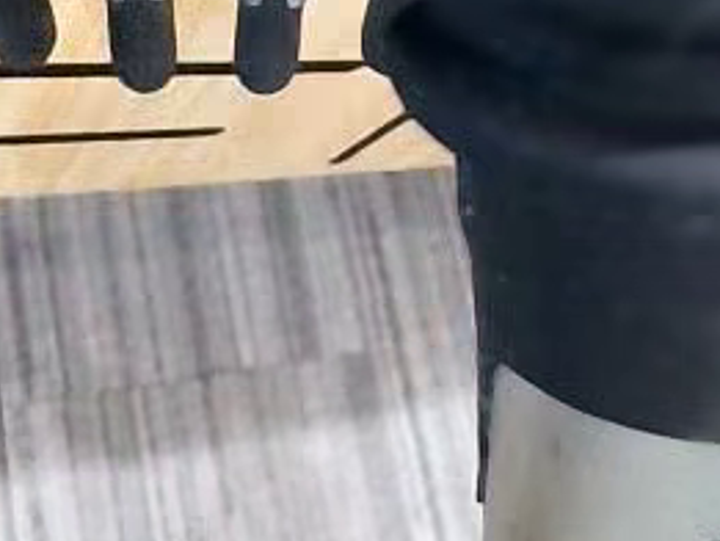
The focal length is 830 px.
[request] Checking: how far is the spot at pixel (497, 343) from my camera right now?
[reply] 3.4 in.
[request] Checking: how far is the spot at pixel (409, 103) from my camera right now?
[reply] 3.0 in.
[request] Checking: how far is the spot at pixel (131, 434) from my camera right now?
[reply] 22.9 in.
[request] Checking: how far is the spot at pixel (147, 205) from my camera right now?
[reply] 24.8 in.
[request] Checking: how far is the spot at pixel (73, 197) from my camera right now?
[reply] 23.6 in.
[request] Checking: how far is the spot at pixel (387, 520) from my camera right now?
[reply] 26.0 in.
